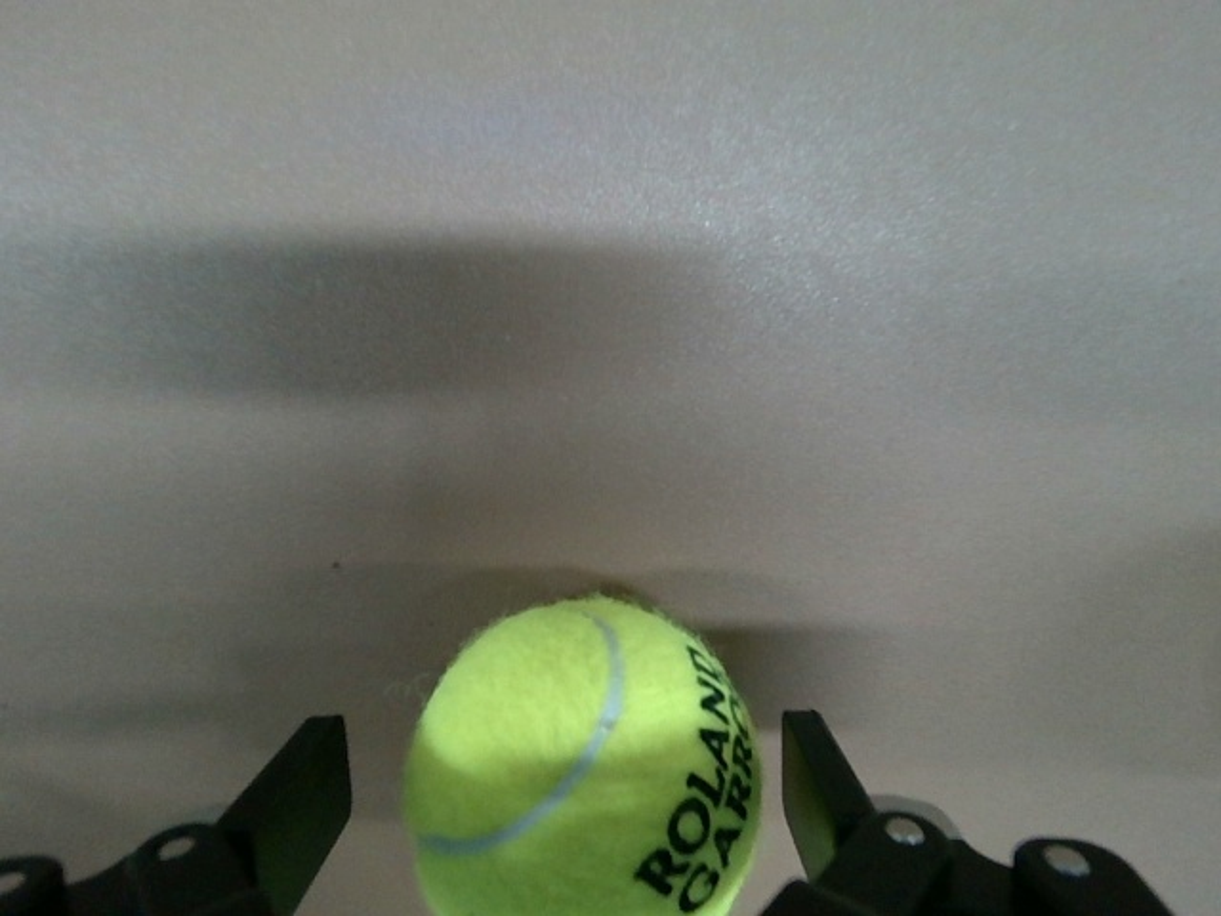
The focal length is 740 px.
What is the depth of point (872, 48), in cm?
13.9
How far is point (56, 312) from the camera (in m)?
0.146
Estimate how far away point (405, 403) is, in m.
0.153
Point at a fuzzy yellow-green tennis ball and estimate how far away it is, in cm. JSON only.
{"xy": [582, 762], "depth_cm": 11.1}
